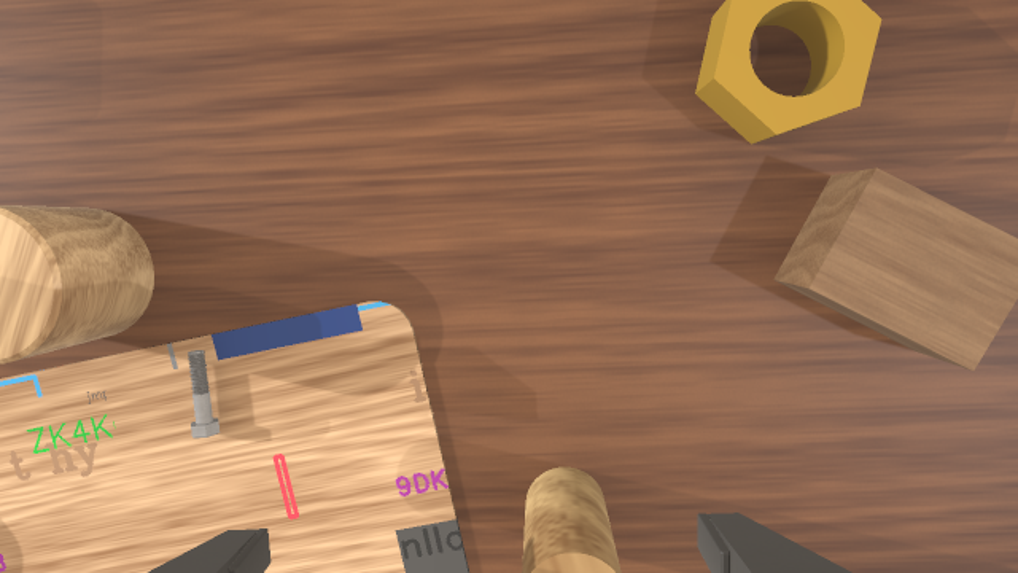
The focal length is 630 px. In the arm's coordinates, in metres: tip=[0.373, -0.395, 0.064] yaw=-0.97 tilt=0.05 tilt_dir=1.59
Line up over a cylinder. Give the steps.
Cylinder: at (567, 526)
Where the gripper would land: (499, 445)
Error right in the image ≈ 0.020 m
Error up in the image ≈ -0.008 m
Image right, in the arm's axes = (cos(yaw), sin(yaw)) = (cos(-0.97), sin(-0.97)) = (0.565, -0.825)
Image up, in the arm's axes = (-sin(yaw), cos(yaw)) = (0.825, 0.565)
Move = error right × image right + error up × image up = 0.020 × (0.565, -0.825) + (-0.008) × (0.825, 0.565) = (0.005, -0.021) m
New position = tip + move = (0.373, -0.395) + (0.005, -0.021) = (0.378, -0.416) m
Length of the move = √(0.005² + (-0.021)²) = 0.022 m
Lined up already (within 0.02 m)? 0.022 ≥ 0.02, so no
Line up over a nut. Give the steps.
Nut: at (829, 50)
Where the gripper would land: (499, 445)
Error right in the image ≈ 0.095 m
Error up in the image ≈ 0.113 m
Image right, in the arm's axes = (cos(yaw), sin(yaw)) = (cos(-0.97), sin(-0.97)) = (0.565, -0.825)
Image up, in the arm's axes = (-sin(yaw), cos(yaw)) = (0.825, 0.565)
Move = error right × image right + error up × image up = 0.095 × (0.565, -0.825) + 0.113 × (0.825, 0.565) = (0.147, -0.015) m
New position = tip + move = (0.373, -0.395) + (0.147, -0.015) = (0.520, -0.410) m
Length of the move = √(0.147² + (-0.015)²) = 0.148 m
Lined up already (within 0.02 m)? 0.148 ≥ 0.02, so no
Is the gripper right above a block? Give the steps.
Block: at (905, 266)
Where the gripper would land: (499, 445)
Error right in the image ≈ 0.109 m
Error up in the image ≈ 0.054 m
Image right, in the arm's axes = (cos(yaw), sin(yaw)) = (cos(-0.97), sin(-0.97)) = (0.565, -0.825)
Image up, in the arm's axes = (-sin(yaw), cos(yaw)) = (0.825, 0.565)
Move = error right × image right + error up × image up = 0.109 × (0.565, -0.825) + 0.054 × (0.825, 0.565) = (0.106, -0.059) m
New position = tip + move = (0.373, -0.395) + (0.106, -0.059) = (0.479, -0.454) m
Length of the move = √(0.106² + (-0.059)²) = 0.121 m
Lined up (within 0.02 m)? 0.121 ≥ 0.02, so no
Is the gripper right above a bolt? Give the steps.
Bolt: at (201, 397)
Where the gripper would land: (499, 445)
Error right in the image ≈ -0.091 m
Error up in the image ≈ 0.020 m
Image right, in the arm's axes = (cos(yaw), sin(yaw)) = (cos(-0.97), sin(-0.97)) = (0.565, -0.825)
Image up, in the arm's axes = (-sin(yaw), cos(yaw)) = (0.825, 0.565)
Move = error right × image right + error up × image up = -0.091 × (0.565, -0.825) + 0.020 × (0.825, 0.565) = (-0.035, 0.086) m
New position = tip + move = (0.373, -0.395) + (-0.035, 0.086) = (0.338, -0.309) m
Length of the move = √((-0.035)² + 0.086²) = 0.093 m
Lined up (within 0.02 m)? 0.093 ≥ 0.02, so no
